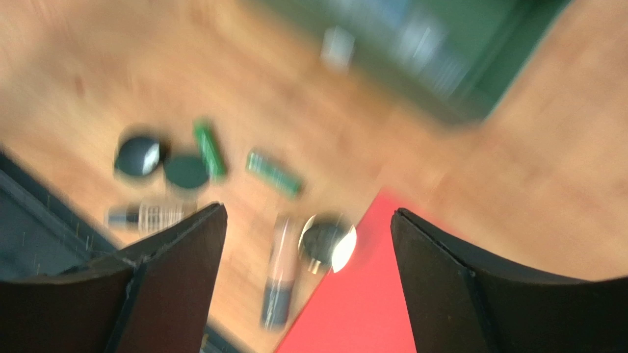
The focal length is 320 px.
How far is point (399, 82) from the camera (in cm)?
35.2
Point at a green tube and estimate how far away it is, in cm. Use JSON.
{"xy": [208, 146], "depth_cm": 37.5}
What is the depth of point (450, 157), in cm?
39.4
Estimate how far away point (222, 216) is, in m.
0.14
